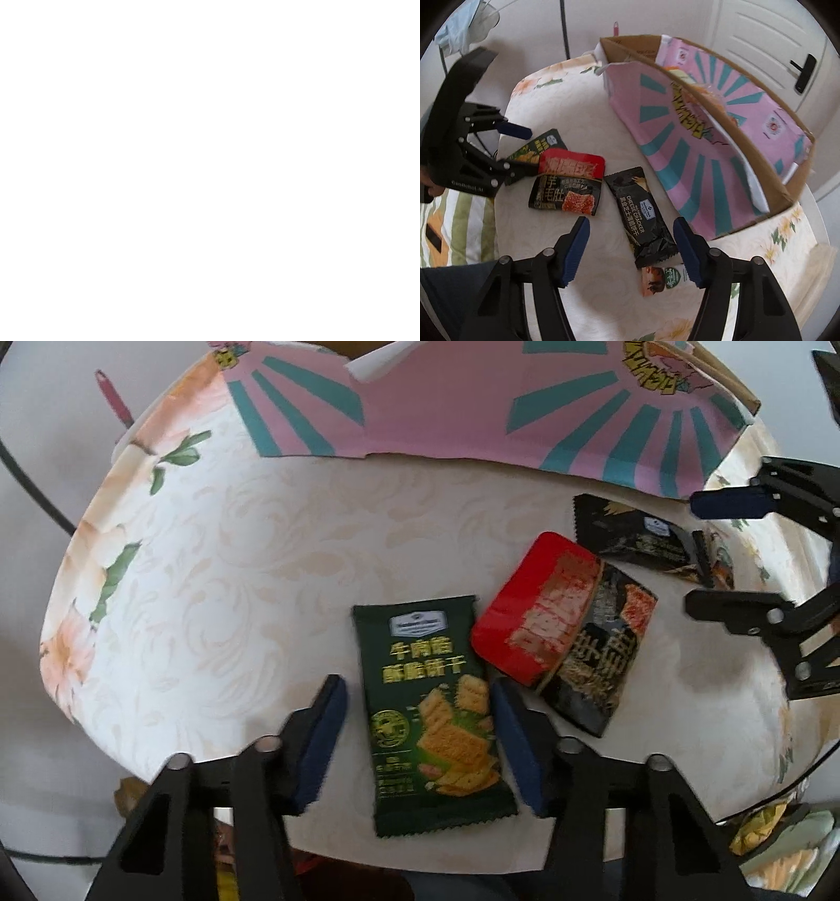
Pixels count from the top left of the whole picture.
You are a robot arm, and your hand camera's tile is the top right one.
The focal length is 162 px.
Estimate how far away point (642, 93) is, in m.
0.140
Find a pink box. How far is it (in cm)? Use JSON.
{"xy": [682, 146], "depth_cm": 12.0}
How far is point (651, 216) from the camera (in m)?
0.140
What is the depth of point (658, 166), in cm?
16.4
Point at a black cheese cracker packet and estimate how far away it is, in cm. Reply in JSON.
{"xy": [643, 218], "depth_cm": 14.0}
